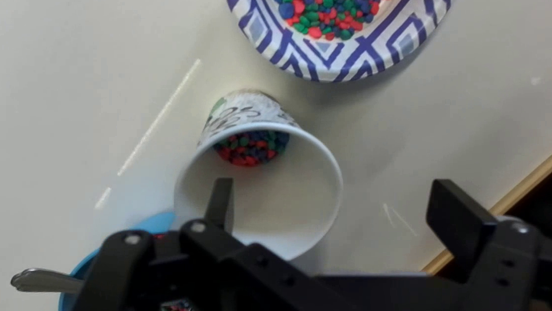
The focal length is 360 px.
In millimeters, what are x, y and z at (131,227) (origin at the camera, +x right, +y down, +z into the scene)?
(-130, 65, 322)

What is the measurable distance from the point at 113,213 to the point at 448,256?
13.02 inches

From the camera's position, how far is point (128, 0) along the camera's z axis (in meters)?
0.242

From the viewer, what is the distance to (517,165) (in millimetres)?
352

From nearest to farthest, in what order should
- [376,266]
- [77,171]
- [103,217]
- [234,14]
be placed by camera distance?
[234,14]
[77,171]
[103,217]
[376,266]

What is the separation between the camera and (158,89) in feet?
0.889

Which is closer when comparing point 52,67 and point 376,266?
point 52,67

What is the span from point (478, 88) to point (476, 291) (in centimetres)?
27.4

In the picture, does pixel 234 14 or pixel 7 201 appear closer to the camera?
pixel 234 14

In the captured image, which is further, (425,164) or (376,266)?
(376,266)

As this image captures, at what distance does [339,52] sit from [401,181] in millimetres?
146

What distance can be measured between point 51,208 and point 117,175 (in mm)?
66

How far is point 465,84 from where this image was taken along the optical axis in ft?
1.001

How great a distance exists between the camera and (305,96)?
0.291 meters

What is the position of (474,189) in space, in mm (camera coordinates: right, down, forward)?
(191, 33, 359)

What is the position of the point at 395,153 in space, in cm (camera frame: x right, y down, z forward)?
(10.5, -0.2, 32.6)

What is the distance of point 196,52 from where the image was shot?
26.3cm

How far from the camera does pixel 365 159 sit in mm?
325

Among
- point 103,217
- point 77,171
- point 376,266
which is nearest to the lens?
point 77,171

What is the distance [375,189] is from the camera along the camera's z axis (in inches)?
13.47

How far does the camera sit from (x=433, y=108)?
31.1 cm

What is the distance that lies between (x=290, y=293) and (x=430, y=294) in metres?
0.036

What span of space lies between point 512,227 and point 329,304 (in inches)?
3.04
